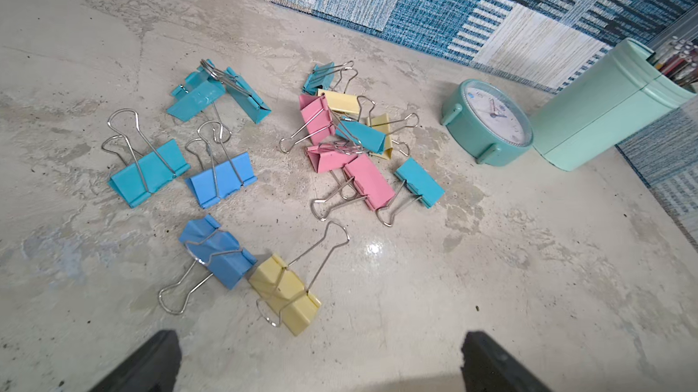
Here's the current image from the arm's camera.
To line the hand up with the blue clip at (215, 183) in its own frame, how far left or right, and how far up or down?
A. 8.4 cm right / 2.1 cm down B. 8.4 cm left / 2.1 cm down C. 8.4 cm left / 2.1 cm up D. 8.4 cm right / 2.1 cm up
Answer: B
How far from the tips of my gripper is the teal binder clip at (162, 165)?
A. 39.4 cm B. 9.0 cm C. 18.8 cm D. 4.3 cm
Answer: C
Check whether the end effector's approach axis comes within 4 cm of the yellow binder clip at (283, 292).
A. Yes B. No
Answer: B
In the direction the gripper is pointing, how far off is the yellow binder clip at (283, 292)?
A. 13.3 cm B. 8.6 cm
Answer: B
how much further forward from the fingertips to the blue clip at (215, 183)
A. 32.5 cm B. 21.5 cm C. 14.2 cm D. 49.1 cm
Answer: C
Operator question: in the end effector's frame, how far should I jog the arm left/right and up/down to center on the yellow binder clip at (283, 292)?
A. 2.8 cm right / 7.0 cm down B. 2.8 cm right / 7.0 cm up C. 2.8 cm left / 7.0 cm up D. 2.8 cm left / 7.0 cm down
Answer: D
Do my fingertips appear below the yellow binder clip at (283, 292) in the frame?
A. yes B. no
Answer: A
